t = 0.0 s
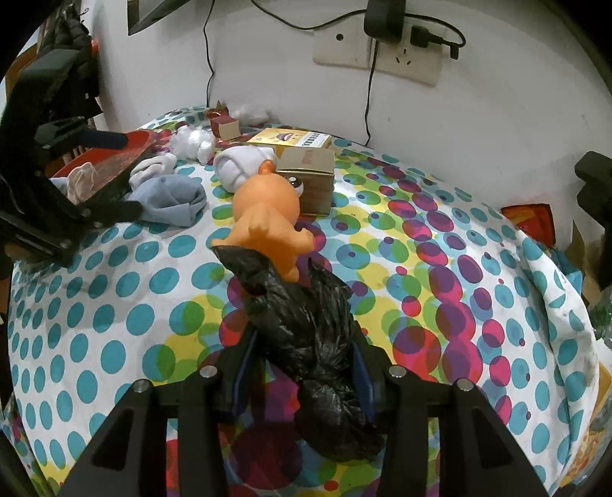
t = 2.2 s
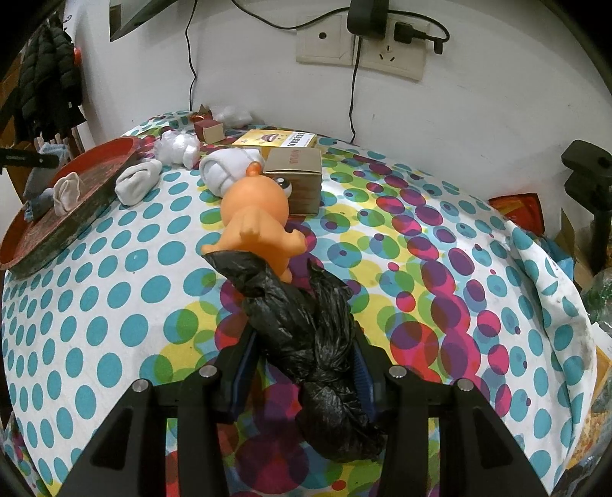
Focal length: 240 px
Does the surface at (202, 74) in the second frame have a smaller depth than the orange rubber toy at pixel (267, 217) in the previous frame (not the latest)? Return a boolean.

False

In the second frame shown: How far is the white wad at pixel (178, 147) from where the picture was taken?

Approximately 0.236 metres.

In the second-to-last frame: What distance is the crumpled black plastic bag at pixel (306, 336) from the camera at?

Approximately 0.096 metres.

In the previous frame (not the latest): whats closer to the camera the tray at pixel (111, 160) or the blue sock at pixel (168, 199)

The blue sock.

